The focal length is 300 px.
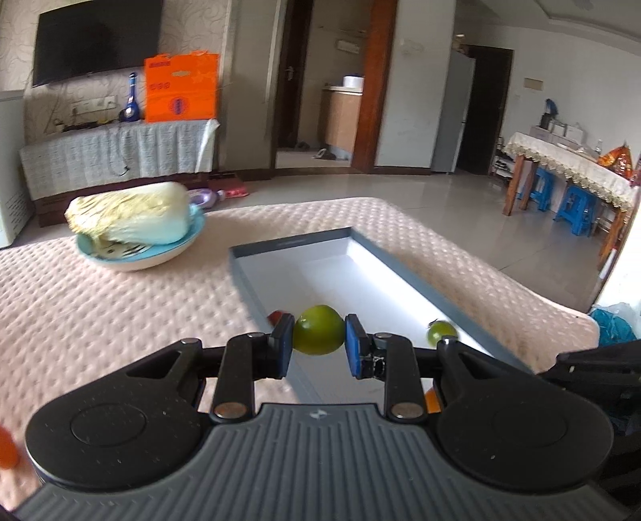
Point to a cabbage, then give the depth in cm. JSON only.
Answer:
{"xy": [132, 214], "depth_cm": 33.5}

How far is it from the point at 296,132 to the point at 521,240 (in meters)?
2.672

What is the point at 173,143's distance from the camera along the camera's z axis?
1.420 metres

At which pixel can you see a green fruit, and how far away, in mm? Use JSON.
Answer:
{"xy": [318, 329], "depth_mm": 142}

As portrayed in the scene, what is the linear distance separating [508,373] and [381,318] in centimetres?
24.7

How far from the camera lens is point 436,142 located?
9.759 ft

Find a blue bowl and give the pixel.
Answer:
(136,256)

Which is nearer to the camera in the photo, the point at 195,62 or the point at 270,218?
the point at 270,218

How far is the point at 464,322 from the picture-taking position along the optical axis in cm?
26.5

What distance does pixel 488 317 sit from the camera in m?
0.327

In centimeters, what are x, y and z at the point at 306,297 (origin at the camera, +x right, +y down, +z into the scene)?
(-1.5, 5.0, 32.7)

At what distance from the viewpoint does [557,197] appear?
2.668 metres

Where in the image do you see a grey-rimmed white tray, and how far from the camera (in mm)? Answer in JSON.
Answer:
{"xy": [408, 276], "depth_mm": 328}

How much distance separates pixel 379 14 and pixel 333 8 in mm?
1142

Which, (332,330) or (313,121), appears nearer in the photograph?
(332,330)

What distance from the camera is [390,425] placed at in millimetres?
53

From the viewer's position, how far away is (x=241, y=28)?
1556 millimetres

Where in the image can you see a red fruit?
[275, 317]

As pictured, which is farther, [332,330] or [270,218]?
[270,218]

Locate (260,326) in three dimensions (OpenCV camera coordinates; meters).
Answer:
(-0.053, 0.067, 0.260)

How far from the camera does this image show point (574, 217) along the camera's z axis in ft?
7.797

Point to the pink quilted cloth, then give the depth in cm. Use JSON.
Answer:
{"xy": [100, 313], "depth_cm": 25.8}

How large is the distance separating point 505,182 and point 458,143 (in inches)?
38.89
